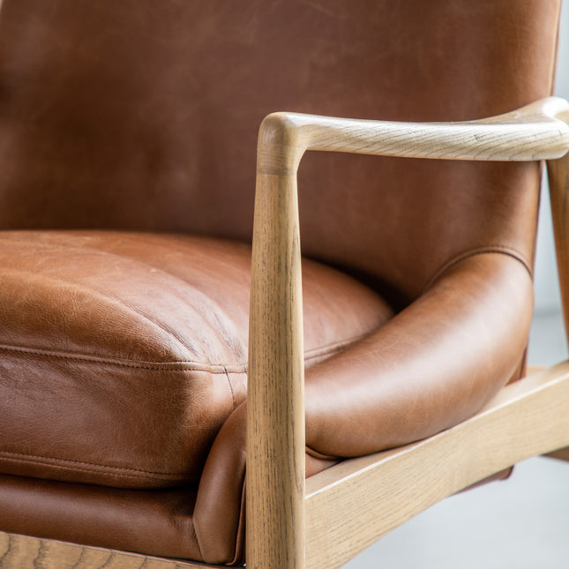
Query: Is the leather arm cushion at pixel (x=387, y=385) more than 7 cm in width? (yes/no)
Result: Yes.
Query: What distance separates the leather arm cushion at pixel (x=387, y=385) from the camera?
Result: 1.128 m.
